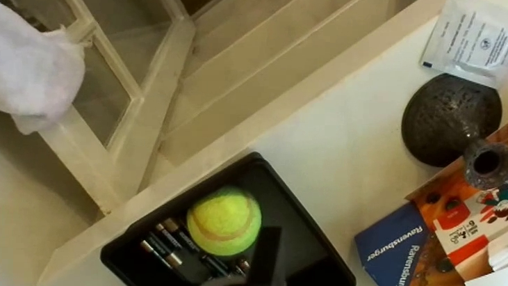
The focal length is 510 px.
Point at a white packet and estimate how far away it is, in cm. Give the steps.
Position in the image: (476, 40)
Endpoints: (460, 77), (489, 3)
Size in the image = sqrt((489 - 460)^2 + (77 - 3)^2) = 79 px
Real size: about 6.3 cm
Distance from the camera = focal length * real size / size in the image = 510 * 6.3 / 79 = 40.7 cm
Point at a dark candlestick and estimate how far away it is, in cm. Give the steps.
Position in the image: (454, 120)
Endpoints: (447, 165), (484, 86)
Size in the image = sqrt((484 - 447)^2 + (165 - 86)^2) = 87 px
Real size: about 7.9 cm
Distance from the camera = focal length * real size / size in the image = 510 * 7.9 / 87 = 46.3 cm
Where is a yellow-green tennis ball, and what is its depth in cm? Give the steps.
Position in the image: (225, 220)
Endpoints: (195, 241), (259, 206)
Size in the image = sqrt((259 - 195)^2 + (241 - 206)^2) = 73 px
Real size: about 6.3 cm
Distance from the camera = focal length * real size / size in the image = 510 * 6.3 / 73 = 44.0 cm
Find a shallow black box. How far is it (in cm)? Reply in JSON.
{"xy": [304, 278], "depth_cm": 51.3}
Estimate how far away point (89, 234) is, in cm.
52.6
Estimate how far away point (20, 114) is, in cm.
50.9
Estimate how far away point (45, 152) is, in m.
0.618
